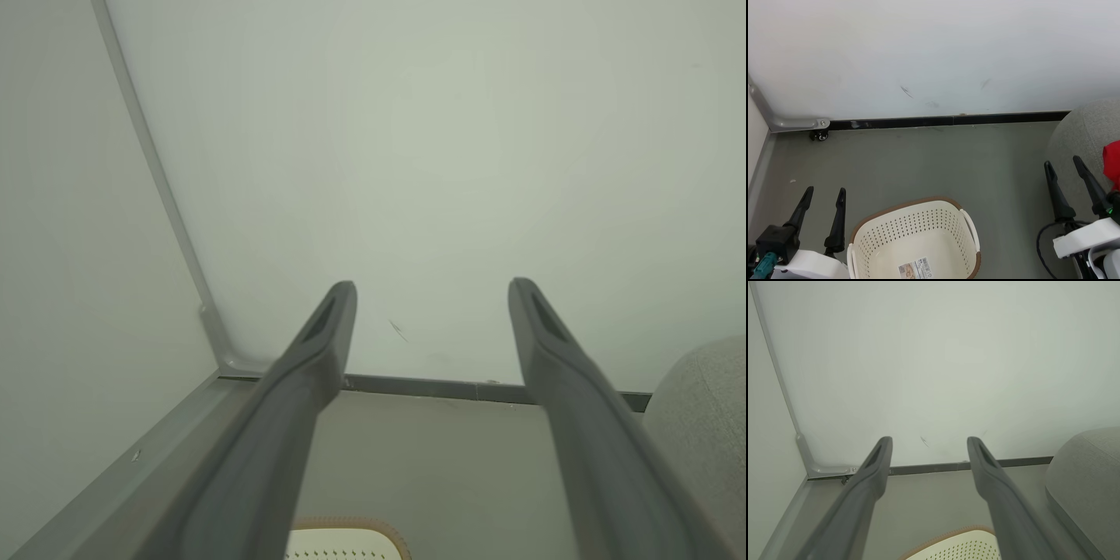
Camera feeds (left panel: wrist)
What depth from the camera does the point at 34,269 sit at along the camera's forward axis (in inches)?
26.81

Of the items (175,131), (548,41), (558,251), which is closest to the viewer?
(548,41)

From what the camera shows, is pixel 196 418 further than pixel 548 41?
Yes

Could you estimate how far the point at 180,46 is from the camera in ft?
2.555

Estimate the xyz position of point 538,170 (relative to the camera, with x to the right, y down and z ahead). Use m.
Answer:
(0.260, -0.174, 0.603)

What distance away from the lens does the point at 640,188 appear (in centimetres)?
55.3

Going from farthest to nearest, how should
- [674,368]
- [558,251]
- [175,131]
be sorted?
[175,131], [558,251], [674,368]

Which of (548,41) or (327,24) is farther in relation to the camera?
(327,24)

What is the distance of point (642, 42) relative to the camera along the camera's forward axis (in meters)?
0.490

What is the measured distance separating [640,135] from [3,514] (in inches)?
43.70

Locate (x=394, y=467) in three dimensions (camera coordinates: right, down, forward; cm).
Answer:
(4.1, 35.4, 71.3)

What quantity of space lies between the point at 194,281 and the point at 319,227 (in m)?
0.377

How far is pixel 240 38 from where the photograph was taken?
72.4 cm

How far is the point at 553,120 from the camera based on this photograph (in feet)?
1.867

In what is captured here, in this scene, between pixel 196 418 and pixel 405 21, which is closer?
pixel 405 21

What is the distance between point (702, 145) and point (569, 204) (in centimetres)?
18.8

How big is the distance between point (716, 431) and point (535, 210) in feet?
1.378

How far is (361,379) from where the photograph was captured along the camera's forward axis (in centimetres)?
92.6

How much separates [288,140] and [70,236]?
423 mm

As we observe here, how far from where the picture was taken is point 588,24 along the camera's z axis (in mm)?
509

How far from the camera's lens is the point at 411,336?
2.715 feet

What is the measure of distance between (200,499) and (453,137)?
65.5 cm

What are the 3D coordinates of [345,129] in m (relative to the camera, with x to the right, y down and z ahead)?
(-0.047, -0.261, 0.710)
